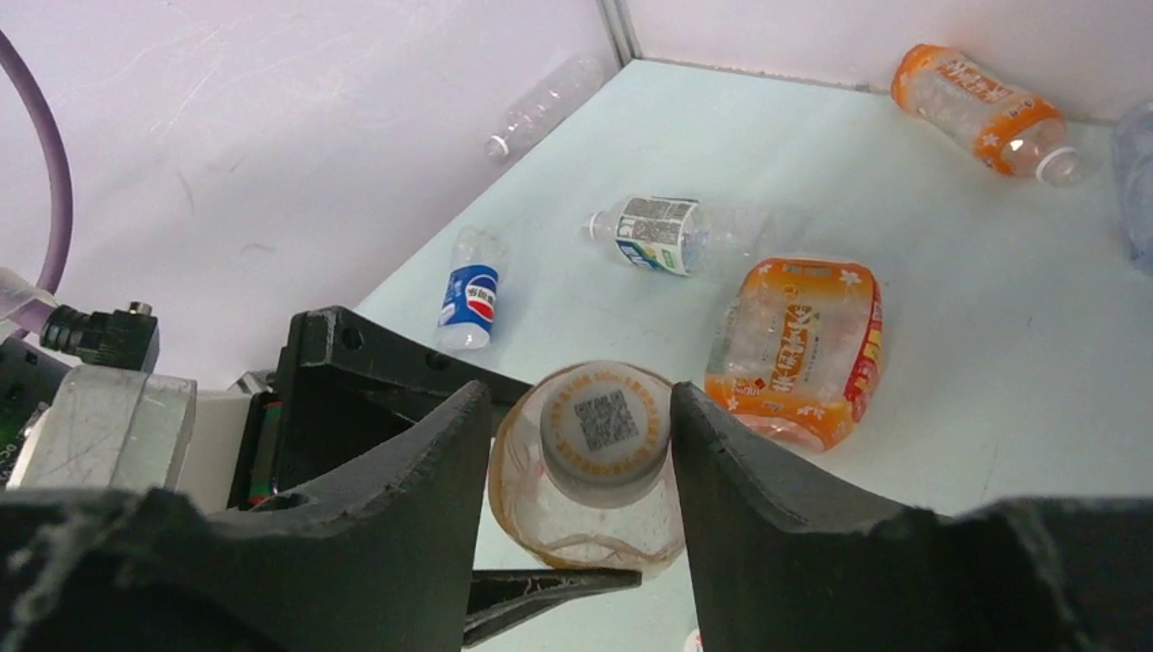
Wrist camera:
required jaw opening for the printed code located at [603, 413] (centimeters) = 1.1
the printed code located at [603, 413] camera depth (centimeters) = 12.7
